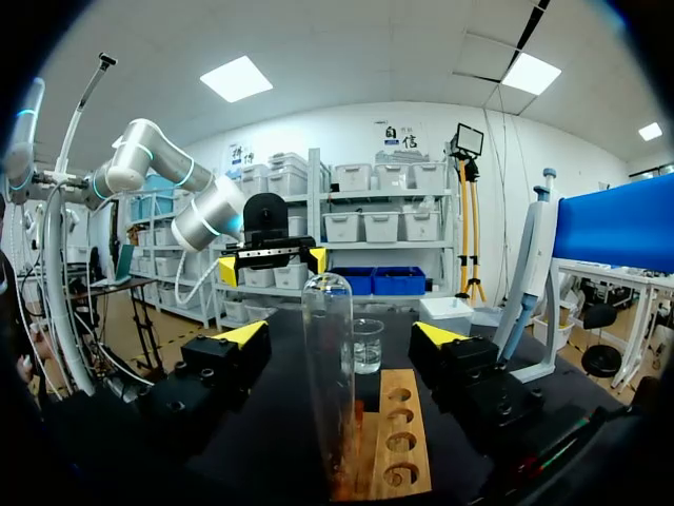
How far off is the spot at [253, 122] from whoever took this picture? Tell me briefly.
About 257 centimetres from the camera.
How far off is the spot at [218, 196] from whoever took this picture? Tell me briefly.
About 40 centimetres from the camera.
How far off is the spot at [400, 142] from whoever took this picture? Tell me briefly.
About 221 centimetres from the camera.
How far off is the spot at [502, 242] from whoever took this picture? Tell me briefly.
About 201 centimetres from the camera.
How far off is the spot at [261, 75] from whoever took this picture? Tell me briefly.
About 160 centimetres from the camera.
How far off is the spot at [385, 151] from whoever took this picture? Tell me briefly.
About 225 centimetres from the camera.
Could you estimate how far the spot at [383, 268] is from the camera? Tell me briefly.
220 centimetres from the camera.
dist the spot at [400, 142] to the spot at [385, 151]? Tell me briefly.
Best guess: 20 centimetres.
